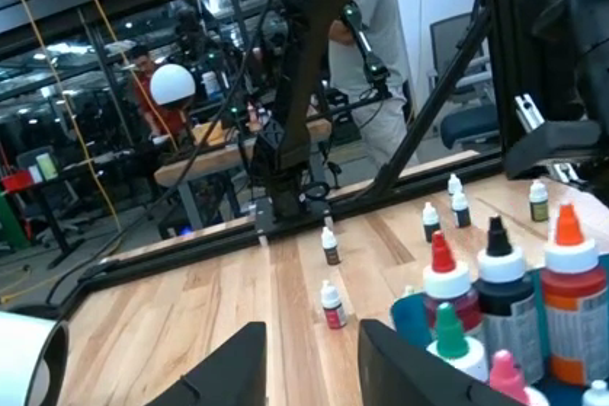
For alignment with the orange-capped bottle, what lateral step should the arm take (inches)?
Right by 6.4 inches

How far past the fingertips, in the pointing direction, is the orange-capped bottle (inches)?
6.0 inches

